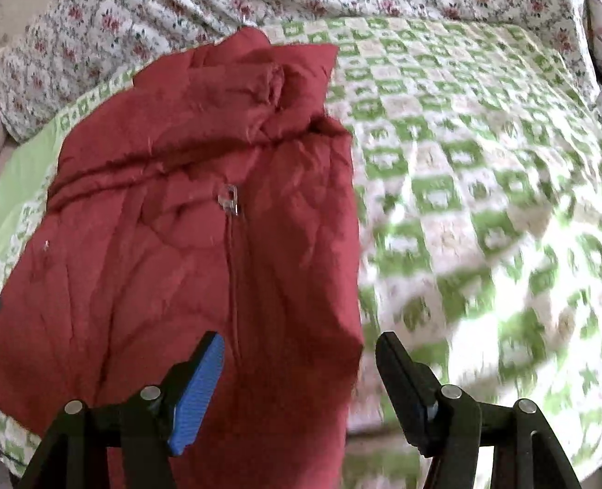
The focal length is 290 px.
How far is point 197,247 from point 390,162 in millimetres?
183

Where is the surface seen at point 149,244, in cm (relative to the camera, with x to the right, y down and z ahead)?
(-13.6, -0.2, 23.1)

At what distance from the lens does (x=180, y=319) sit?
6.67 inches

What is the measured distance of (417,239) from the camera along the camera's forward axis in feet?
0.637

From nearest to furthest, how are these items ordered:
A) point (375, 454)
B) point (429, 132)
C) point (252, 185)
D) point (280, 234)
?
point (375, 454), point (280, 234), point (252, 185), point (429, 132)

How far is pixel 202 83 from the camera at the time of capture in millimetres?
279

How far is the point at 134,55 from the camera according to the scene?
1.482 ft

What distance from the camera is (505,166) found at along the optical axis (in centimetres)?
21.4

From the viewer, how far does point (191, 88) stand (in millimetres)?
281

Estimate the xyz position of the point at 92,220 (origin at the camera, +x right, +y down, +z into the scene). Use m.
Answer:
(-0.250, -0.033, 0.276)

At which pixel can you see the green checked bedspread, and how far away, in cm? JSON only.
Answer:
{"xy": [500, 245], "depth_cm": 17.4}

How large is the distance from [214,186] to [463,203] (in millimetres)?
210

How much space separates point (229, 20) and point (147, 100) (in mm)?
315

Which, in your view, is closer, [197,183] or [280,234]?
[280,234]

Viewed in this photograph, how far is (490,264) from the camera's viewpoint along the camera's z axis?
158 millimetres

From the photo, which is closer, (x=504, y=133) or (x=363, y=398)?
(x=363, y=398)

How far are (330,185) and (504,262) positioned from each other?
0.420 ft

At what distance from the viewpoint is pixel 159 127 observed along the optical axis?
27.0cm
